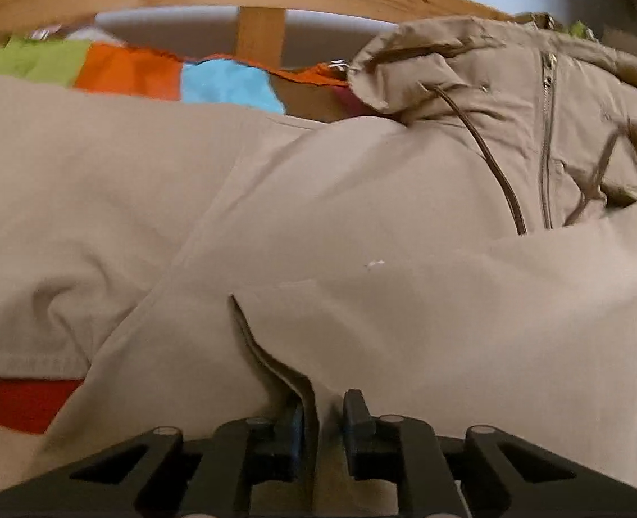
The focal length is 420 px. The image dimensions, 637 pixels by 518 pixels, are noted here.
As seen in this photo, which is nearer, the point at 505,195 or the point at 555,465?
the point at 555,465

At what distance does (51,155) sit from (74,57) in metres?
0.130

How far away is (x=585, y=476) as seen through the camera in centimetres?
6.2

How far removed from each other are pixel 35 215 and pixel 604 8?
86.8cm

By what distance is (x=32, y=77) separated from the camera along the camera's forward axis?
0.765ft

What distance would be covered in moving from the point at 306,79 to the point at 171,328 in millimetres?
328

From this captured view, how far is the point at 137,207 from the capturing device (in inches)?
7.78

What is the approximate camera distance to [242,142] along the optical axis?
254mm

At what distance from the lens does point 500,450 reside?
0.270 ft

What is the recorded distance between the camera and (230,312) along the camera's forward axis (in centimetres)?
16.9

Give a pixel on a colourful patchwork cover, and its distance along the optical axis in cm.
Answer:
[132, 73], 29.5 cm

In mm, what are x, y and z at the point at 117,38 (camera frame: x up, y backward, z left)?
(220, -338, 193)

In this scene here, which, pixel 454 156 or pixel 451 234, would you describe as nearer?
pixel 451 234

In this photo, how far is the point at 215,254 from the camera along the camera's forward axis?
0.623 feet

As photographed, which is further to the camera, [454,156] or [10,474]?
[454,156]

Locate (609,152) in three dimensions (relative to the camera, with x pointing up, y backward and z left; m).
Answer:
(0.096, -0.283, -0.239)

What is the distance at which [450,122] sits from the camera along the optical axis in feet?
0.978

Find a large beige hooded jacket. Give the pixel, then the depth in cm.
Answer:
(374, 228), 21.8 cm

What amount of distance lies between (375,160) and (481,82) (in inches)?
5.18
